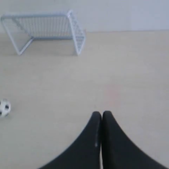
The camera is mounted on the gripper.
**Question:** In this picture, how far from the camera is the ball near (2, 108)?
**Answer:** 15.6 in

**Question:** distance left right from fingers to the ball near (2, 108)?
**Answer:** 8.9 in left

